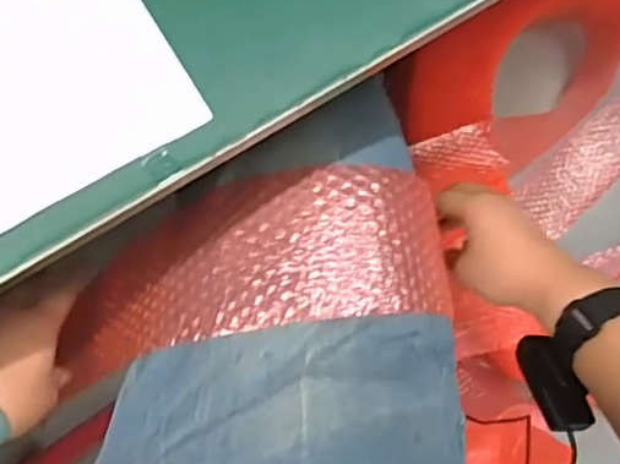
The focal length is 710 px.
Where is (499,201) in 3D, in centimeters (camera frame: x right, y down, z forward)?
(13.6, -2.2, 50.2)

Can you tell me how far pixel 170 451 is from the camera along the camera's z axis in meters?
0.42

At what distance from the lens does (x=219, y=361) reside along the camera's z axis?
0.43 meters

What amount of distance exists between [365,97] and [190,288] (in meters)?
0.18

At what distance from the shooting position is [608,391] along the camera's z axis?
1.380 feet

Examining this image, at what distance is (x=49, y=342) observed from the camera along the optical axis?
0.47m

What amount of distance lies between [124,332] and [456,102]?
0.63 meters

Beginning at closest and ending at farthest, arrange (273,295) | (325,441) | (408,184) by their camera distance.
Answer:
(325,441)
(273,295)
(408,184)

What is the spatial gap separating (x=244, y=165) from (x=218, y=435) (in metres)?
0.17

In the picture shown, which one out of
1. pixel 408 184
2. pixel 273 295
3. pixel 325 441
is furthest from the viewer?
pixel 408 184

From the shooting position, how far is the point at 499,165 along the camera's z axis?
3.084ft

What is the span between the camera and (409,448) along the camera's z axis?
395mm

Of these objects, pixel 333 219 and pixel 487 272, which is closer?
pixel 333 219

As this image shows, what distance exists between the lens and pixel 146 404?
45.2cm

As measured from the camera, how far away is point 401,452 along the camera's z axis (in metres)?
0.39

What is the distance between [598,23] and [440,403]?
2.685 feet

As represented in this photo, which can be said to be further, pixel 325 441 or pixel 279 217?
pixel 279 217

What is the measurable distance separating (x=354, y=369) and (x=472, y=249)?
0.15 meters

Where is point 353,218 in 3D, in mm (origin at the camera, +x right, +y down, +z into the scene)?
(27, -8, 443)

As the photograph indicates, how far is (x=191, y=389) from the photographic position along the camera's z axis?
17.17 inches

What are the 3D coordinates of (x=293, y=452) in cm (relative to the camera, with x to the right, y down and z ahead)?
(-0.9, 12.2, 38.7)

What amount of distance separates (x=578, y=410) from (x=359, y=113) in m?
0.25

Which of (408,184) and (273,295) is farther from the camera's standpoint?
(408,184)
